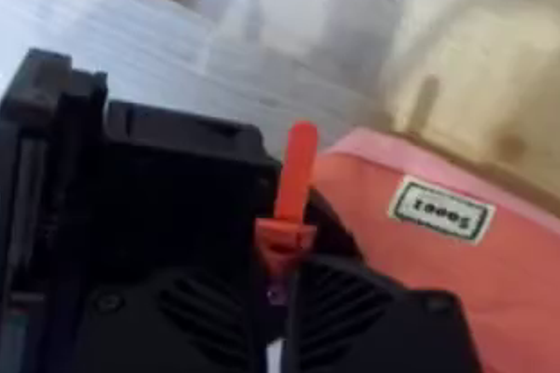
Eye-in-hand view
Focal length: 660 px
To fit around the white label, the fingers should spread 2 cm.
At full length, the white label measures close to 4 cm.
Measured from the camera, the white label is 26 cm away.
